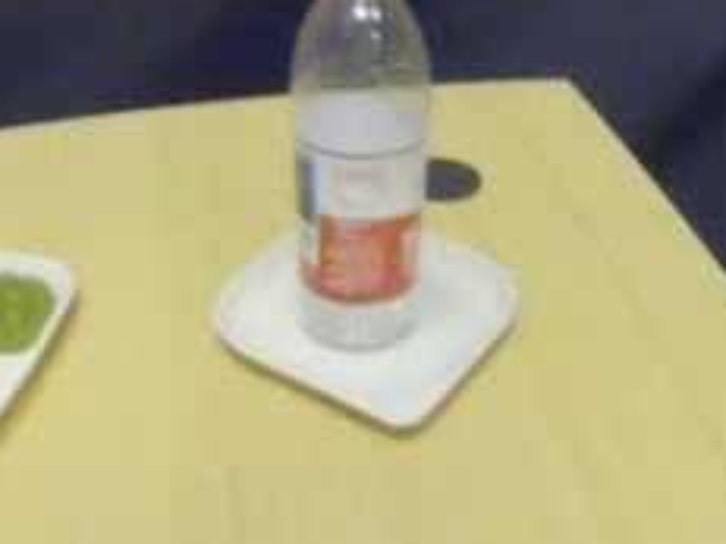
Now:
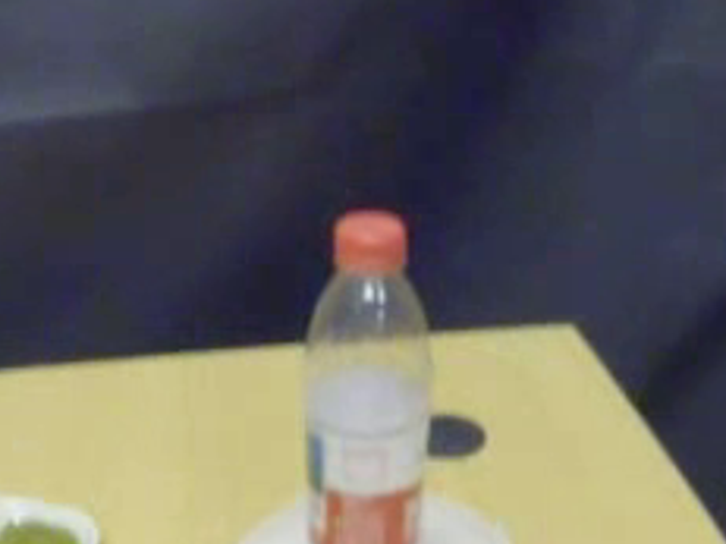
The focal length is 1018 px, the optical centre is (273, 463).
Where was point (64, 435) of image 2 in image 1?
[35, 189]
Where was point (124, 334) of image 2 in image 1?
[94, 100]
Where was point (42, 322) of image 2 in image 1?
[8, 90]
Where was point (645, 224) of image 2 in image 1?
out of view
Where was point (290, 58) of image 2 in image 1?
out of view
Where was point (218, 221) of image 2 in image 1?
out of view
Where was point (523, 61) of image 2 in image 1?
out of view
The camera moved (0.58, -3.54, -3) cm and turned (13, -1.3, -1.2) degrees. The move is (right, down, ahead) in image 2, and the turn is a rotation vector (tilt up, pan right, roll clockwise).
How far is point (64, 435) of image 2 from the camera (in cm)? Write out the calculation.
Same point in image 1: (35, 189)
Lens distortion: too large to triangulate
Depth ≈ 71.7 cm
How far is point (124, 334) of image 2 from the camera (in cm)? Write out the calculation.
Same point in image 1: (94, 100)
Lens distortion: too large to triangulate
Depth ≈ 89.6 cm
